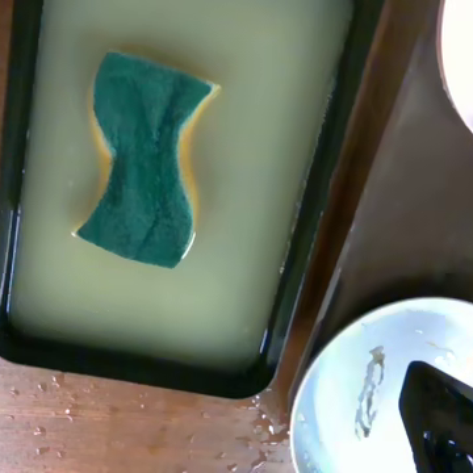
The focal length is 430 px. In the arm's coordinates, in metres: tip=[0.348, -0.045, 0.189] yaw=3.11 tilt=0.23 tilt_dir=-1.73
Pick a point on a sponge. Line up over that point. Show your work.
Sponge: pixel (150, 97)
Spot straight below the gripper: (185, 226)
Offset right in the image ≈ -0.021 m
Offset up in the image ≈ 0.076 m
Image right, in the arm's axes = (cos(yaw), sin(yaw)) = (cos(3.11), sin(3.11)) = (-1.000, 0.032)
Image up, in the arm's axes = (-sin(yaw), cos(yaw)) = (-0.032, -1.000)
Move = offset right · image right + offset up · image up = -0.021 · (-1.000, 0.032) + 0.076 · (-0.032, -1.000) = (0.019, -0.077) m
Target = tip + move = (0.348, -0.045) + (0.019, -0.077) = (0.367, -0.122) m
Length of the move = √(0.019² + (-0.077)²) = 0.079 m
Already lined up (within 0.02 m)? 0.079 ≥ 0.02, so no
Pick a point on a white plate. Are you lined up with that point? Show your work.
White plate: pixel (436, 330)
Spot straight below the gripper: (185, 226)
Offset right in the image ≈ 0.186 m
Offset up in the image ≈ -0.081 m
Image right, in the arm's axes = (cos(yaw), sin(yaw)) = (cos(3.11), sin(3.11)) = (-1.000, 0.032)
Image up, in the arm's axes = (-sin(yaw), cos(yaw)) = (-0.032, -1.000)
Move = offset right · image right + offset up · image up = 0.186 · (-1.000, 0.032) + (-0.081) · (-0.032, -1.000) = (-0.183, 0.087) m
Target = tip + move = (0.348, -0.045) + (-0.183, 0.087) = (0.165, 0.042) m
Length of the move = √((-0.183)² + 0.087²) = 0.203 m
Lined up (within 0.02 m)? 0.203 ≥ 0.02, so no
